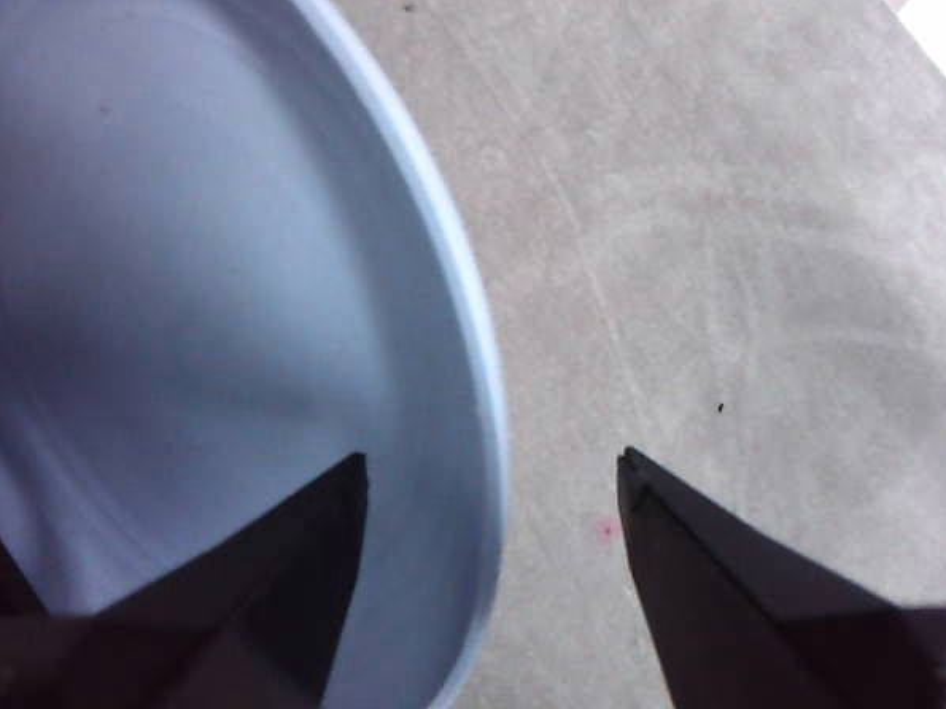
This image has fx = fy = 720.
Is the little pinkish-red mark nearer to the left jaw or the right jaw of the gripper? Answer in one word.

Right

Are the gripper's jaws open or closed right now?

The gripper is open, with a wide gap between its two jaws.

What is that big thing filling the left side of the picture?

It is a smooth, pale bluish dish with a curved, raised rim, like a plate or shallow bowl.

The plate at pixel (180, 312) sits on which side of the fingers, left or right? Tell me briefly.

Going by the photo, left.

